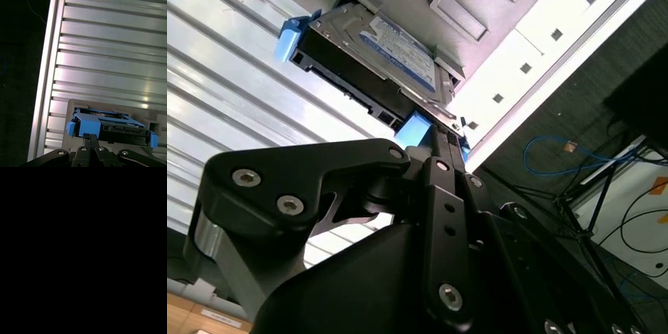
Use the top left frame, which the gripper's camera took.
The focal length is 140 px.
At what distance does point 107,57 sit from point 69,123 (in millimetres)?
215

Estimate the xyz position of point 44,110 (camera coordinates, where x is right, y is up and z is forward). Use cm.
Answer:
(-9.6, -6.5, 33.4)

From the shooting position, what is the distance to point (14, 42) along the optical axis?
1162 millimetres

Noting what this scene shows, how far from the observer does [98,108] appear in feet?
1.086

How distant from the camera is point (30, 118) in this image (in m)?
1.131

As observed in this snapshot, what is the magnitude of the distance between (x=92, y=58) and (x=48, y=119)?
0.606 ft

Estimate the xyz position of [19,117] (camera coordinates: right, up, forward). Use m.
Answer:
(-0.535, -0.280, 1.132)

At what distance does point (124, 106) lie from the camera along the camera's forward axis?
33.5cm

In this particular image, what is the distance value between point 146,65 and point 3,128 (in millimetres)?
1214

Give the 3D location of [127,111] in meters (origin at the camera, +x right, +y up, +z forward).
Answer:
(0.105, -0.067, 0.331)

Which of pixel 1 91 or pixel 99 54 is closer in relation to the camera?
pixel 99 54

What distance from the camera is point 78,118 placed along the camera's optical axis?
0.191 meters

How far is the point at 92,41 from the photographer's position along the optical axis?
1.126 feet

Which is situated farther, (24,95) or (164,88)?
(24,95)

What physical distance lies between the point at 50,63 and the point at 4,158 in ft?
3.876

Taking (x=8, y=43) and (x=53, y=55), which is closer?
(x=53, y=55)

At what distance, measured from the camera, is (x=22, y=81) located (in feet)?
3.761

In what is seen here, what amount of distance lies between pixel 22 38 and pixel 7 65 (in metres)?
0.260

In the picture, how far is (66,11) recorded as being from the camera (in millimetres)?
344

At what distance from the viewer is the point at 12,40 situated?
1162mm

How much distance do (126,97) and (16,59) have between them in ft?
3.564
